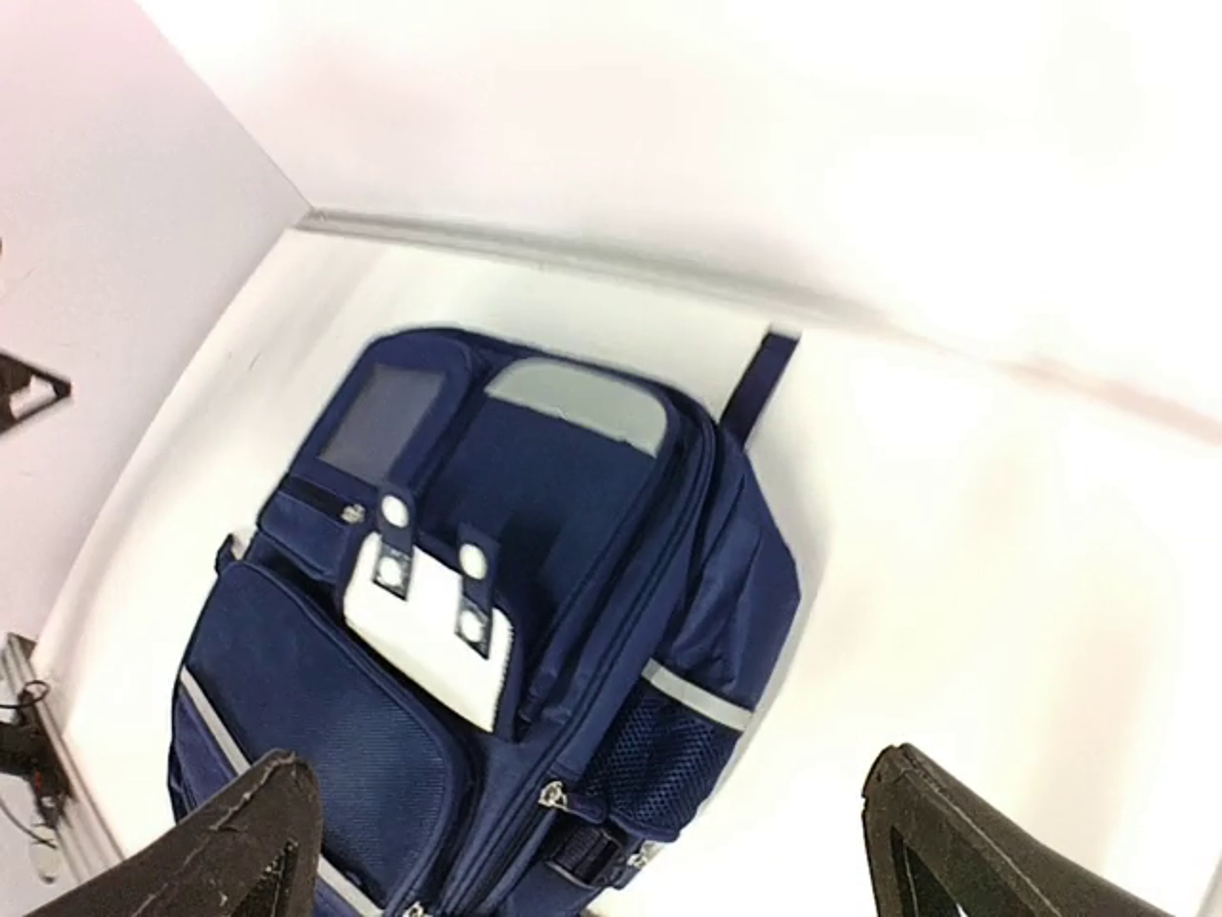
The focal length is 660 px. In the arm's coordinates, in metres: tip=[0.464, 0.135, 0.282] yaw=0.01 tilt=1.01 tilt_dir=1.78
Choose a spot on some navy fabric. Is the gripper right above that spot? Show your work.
Navy fabric: at (770, 362)
Where the gripper would land: (760, 789)
Offset right in the picture ≈ 0.037 m
Offset up in the picture ≈ 0.284 m
Picture right, in the arm's axes = (cos(yaw), sin(yaw)) = (cos(0.01), sin(0.01)) = (1.000, 0.010)
Picture up, in the arm's axes = (-sin(yaw), cos(yaw)) = (-0.010, 1.000)
Move = offset right × picture right + offset up × picture up = 0.037 × (1.000, 0.010) + 0.284 × (-0.010, 1.000) = (0.034, 0.284) m
Goal = tip + move = (0.464, 0.135) + (0.034, 0.284) = (0.498, 0.419) m
Length of the move = √(0.034² + 0.284²) = 0.286 m
Lined up (within 0.02 m)? 0.286 ≥ 0.02, so no
